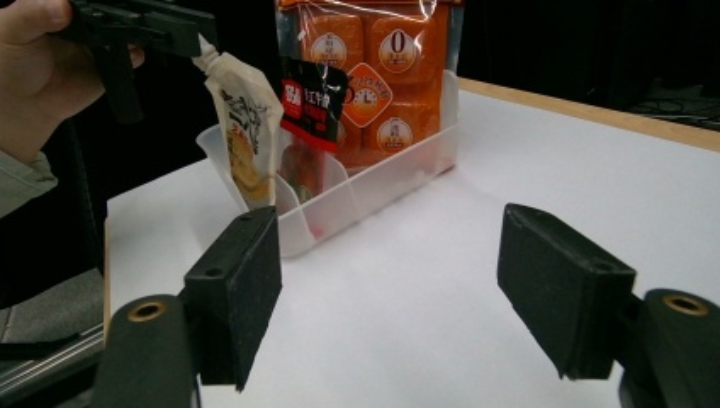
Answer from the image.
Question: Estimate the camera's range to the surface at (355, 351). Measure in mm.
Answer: 239 mm

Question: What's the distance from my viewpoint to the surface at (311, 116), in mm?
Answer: 322 mm

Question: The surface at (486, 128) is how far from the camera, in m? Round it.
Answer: 0.44 m

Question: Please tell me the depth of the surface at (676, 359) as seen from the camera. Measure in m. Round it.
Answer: 0.05 m

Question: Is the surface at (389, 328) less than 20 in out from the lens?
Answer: yes

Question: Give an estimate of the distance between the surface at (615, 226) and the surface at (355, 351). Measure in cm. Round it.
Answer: 22 cm

